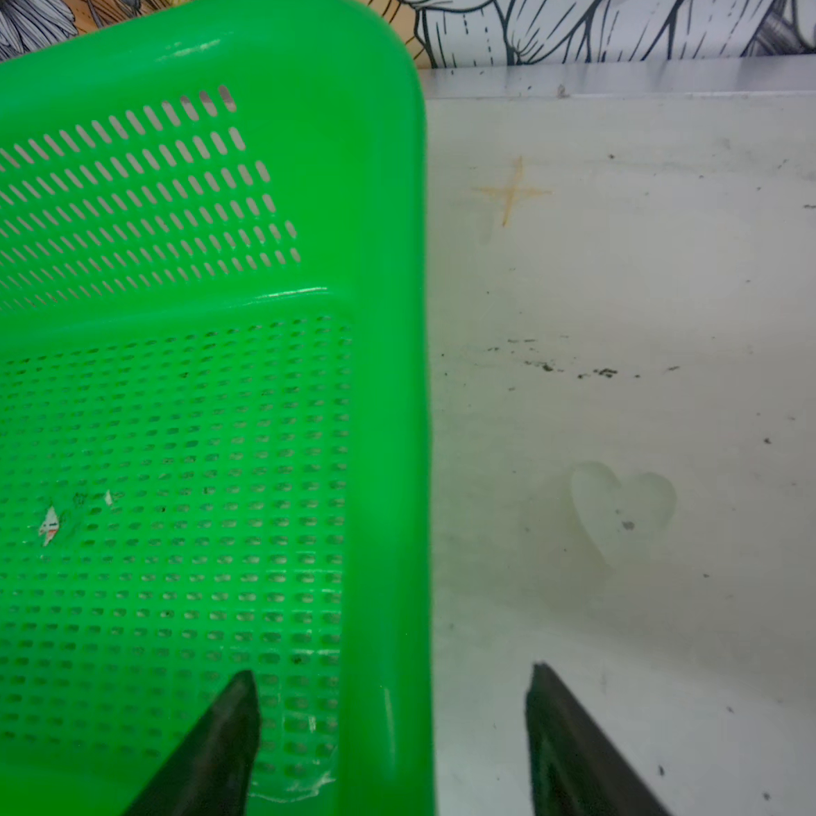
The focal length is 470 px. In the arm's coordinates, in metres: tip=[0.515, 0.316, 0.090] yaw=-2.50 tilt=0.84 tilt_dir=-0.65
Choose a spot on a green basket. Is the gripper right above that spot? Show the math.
Green basket: pixel (84, 271)
Spot straight below the gripper: (388, 694)
Error right in the picture ≈ -0.158 m
Error up in the picture ≈ 0.151 m
Picture right, in the arm's axes = (cos(yaw), sin(yaw)) = (cos(-2.50), sin(-2.50)) = (-0.801, -0.598)
Picture up, in the arm's axes = (-sin(yaw), cos(yaw)) = (0.598, -0.801)
Move = error right × picture right + error up × picture up = -0.158 × (-0.801, -0.598) + 0.151 × (0.598, -0.801) = (0.217, -0.026) m
Goal = tip + move = (0.515, 0.316) + (0.217, -0.026) = (0.732, 0.290) m
Length of the move = √(0.217² + (-0.026)²) = 0.219 m
Lined up (within 0.02 m)? 0.219 ≥ 0.02, so no
